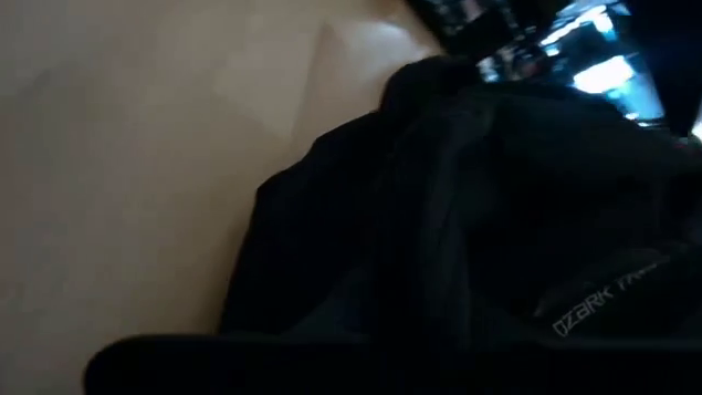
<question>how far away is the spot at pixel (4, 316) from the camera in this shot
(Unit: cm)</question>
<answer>approx. 6.3 cm</answer>
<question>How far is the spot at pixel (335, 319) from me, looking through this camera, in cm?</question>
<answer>approx. 6.3 cm</answer>
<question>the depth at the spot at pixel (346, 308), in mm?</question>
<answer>approx. 67 mm</answer>
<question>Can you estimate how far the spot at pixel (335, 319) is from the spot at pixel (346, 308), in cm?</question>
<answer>approx. 0.4 cm</answer>
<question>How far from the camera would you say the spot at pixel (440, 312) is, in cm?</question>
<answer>approx. 6.6 cm</answer>
